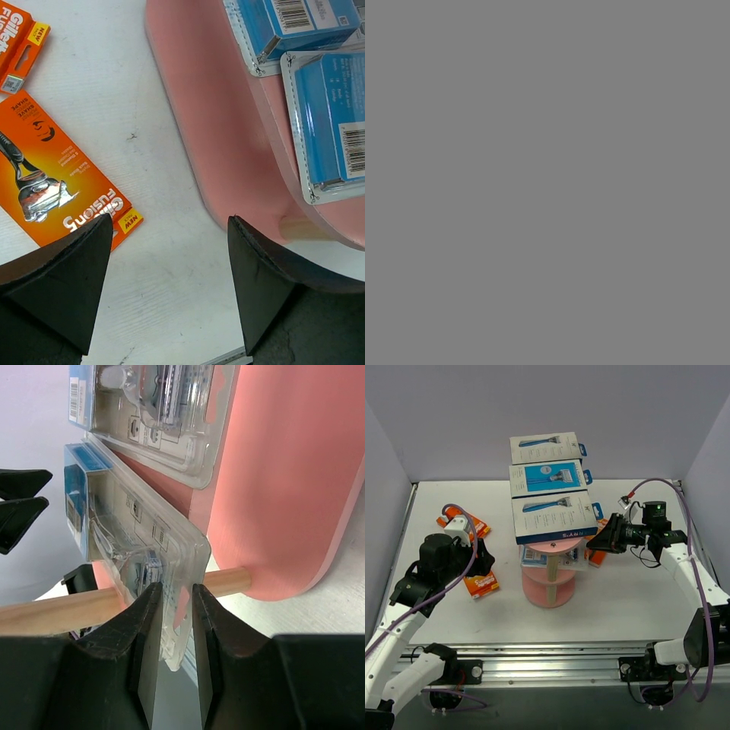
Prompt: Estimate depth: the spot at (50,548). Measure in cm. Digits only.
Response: 85.2

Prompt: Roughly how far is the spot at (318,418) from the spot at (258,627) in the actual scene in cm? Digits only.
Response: 25.0

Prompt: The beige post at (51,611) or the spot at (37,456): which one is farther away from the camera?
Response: spot at (37,456)

